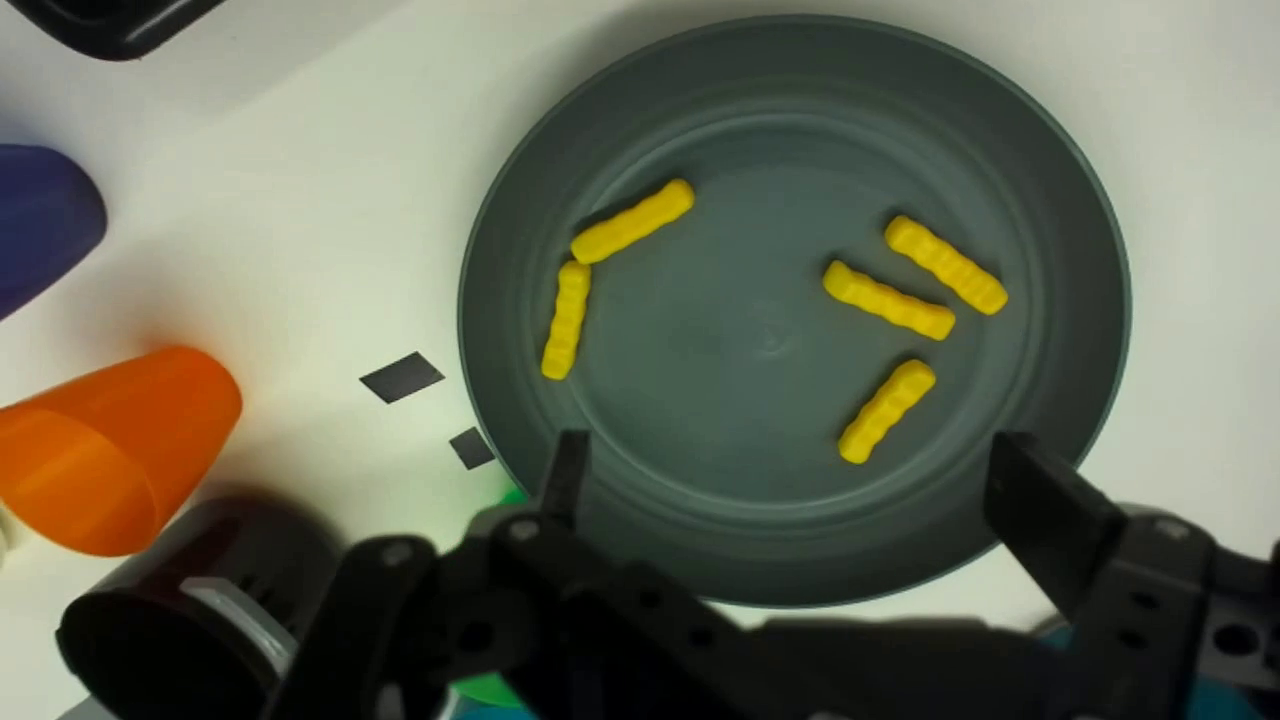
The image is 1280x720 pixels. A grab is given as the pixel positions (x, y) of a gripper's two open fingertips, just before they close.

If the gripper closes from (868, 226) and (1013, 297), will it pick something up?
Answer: Yes

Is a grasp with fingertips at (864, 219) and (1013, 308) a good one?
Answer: Yes

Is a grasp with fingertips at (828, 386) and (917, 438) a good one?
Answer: Yes

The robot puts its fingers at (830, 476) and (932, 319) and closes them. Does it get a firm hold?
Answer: No

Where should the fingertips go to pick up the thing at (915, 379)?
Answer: [[848, 383], [914, 423]]

